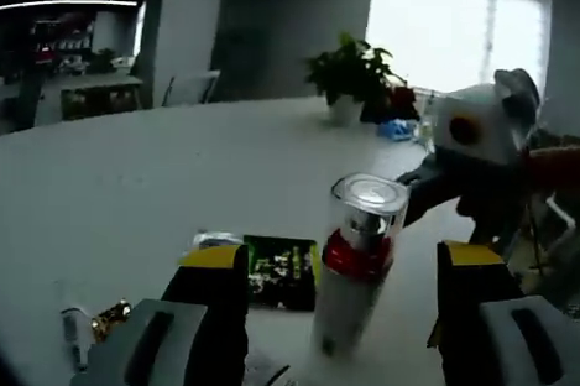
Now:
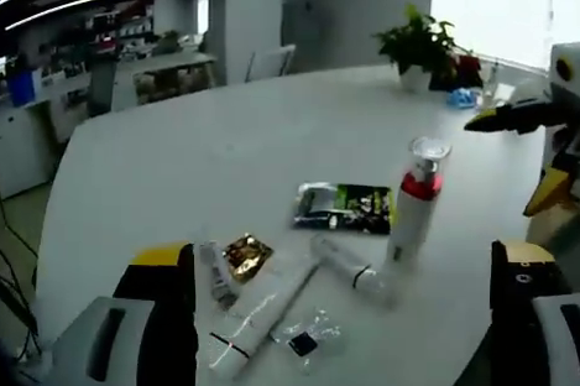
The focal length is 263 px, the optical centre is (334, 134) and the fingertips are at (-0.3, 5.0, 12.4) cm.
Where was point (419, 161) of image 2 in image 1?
[355, 216]
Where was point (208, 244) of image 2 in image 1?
[71, 311]
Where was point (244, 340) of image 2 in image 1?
out of view
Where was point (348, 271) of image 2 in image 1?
[256, 376]
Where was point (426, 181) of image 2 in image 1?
[367, 249]
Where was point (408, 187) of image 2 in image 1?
[337, 259]
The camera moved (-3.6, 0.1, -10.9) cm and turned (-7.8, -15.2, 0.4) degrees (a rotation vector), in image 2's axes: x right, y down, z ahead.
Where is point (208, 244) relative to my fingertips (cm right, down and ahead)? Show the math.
Match in image 1: (71, 311)
Lens distortion: too large to triangulate
Depth ≈ 27.5 cm
Right of the camera ≈ -15.5 cm
Down from the camera ≈ 13.5 cm
Offset = (right, down, depth) − fingertips = (-15.5, 13.5, 27.5) − (-0.3, 5.0, 12.4) = (-15.2, 8.5, 15.1) cm
If I closed now, would that point be between the fingertips? no
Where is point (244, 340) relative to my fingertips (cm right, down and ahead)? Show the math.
Match in image 1: out of view, so can't triangulate
Depth ≈ 17.1 cm
Right of the camera ≈ -8.1 cm
Down from the camera ≈ 18.6 cm
Offset = (right, down, depth) − fingertips = (-8.1, 18.6, 17.1) − (-0.3, 5.0, 12.4) = (-7.8, 13.6, 4.7) cm
If I closed now, would that point be between the fingertips? no
